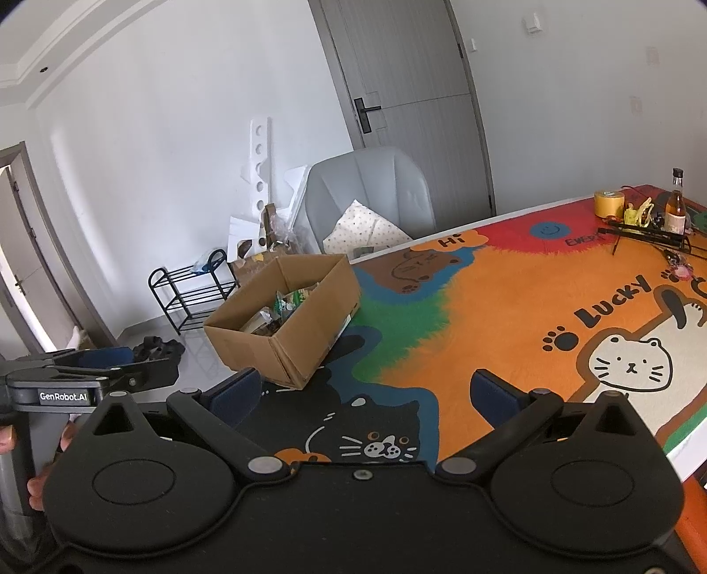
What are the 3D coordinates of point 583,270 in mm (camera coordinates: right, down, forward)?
(371, -37, 466)

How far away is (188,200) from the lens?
6.295 ft

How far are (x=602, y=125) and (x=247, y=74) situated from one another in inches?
73.71

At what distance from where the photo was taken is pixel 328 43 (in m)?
1.562

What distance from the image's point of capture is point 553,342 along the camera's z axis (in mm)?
367

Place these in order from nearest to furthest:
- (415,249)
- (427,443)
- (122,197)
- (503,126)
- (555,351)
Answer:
(427,443)
(555,351)
(415,249)
(503,126)
(122,197)

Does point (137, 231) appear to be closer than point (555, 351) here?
No

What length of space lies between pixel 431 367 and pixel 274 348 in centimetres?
19.3

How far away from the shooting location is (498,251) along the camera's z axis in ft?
1.946

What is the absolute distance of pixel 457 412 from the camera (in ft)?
1.087

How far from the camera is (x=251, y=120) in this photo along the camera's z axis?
68.48 inches

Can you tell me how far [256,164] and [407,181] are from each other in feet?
3.570

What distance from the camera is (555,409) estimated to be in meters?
0.072

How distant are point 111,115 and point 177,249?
1142 mm

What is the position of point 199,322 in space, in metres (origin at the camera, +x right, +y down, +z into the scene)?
(-1.191, 0.224, 2.202)

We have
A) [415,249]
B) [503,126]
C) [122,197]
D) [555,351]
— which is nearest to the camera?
[555,351]

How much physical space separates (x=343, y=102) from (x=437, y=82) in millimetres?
604

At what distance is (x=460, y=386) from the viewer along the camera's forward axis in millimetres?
362

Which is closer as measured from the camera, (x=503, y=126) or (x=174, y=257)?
(x=503, y=126)

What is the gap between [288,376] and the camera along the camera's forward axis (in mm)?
404

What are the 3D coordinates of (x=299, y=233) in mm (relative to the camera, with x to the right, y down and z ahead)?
(-389, -358, 2000)

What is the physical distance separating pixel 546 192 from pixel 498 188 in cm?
60.3

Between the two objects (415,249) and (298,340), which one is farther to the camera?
(415,249)
